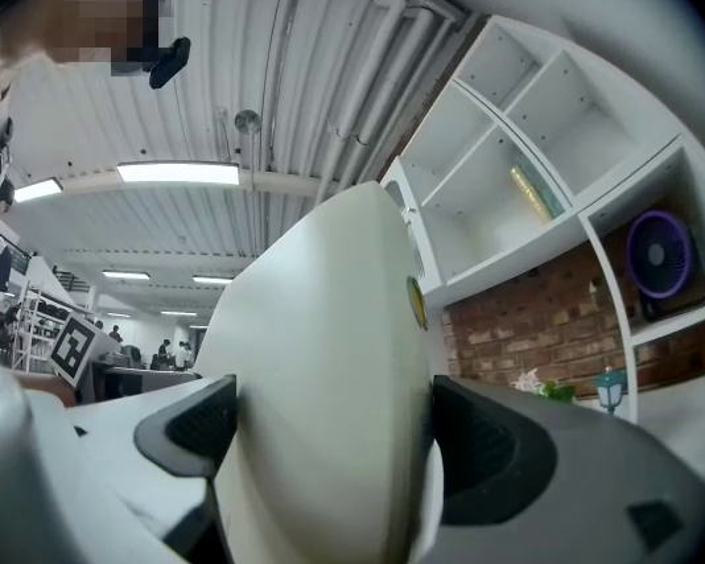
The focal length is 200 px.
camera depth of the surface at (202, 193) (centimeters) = 197
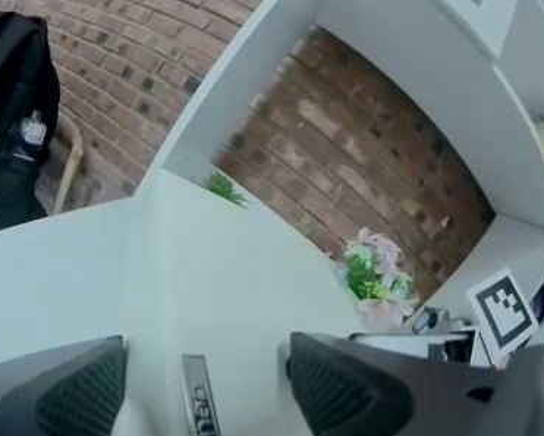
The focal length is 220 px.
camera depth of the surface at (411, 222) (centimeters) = 63
